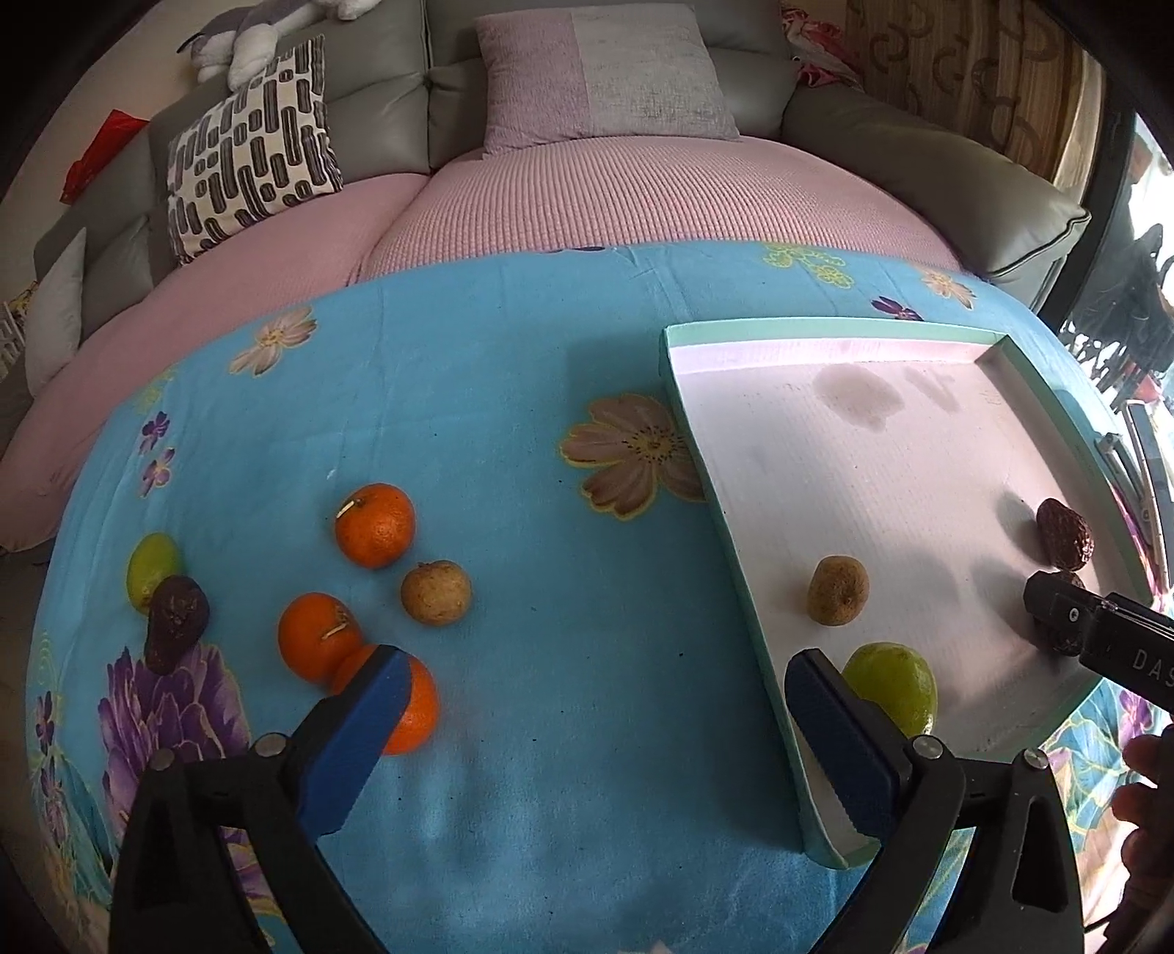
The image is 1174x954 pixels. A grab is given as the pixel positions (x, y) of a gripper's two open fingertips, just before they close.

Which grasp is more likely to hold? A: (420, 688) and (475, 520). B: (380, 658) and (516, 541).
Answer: A

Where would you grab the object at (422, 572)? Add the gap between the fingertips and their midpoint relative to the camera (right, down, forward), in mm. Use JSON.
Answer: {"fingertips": [[437, 682], [448, 525]], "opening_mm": 64, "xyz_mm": [-59, 31, 163]}

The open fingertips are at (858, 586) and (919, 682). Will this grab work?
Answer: No

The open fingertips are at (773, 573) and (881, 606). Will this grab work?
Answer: Yes

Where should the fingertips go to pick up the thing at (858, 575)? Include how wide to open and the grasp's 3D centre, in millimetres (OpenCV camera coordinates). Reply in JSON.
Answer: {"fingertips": [[790, 553], [862, 647]], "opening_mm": 48, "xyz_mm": [89, 31, 154]}

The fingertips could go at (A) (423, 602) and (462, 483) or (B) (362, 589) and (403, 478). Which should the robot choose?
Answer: B

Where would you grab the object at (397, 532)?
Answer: [[334, 579], [430, 486]]

